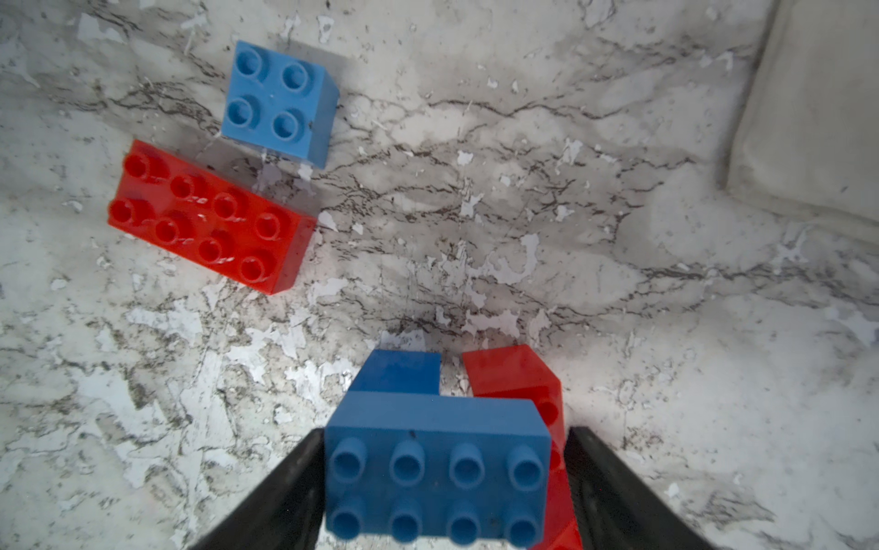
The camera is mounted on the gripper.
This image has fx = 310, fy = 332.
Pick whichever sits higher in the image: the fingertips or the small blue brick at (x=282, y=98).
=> the small blue brick at (x=282, y=98)
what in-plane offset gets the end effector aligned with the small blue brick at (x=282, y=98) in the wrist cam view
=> left: 0.060 metres, up: 0.091 metres
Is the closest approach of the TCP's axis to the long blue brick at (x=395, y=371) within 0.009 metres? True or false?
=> false
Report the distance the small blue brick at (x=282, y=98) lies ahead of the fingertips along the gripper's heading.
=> 0.064 metres
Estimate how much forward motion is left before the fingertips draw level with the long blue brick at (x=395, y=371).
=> 0.027 metres
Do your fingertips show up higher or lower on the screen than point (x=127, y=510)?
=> higher
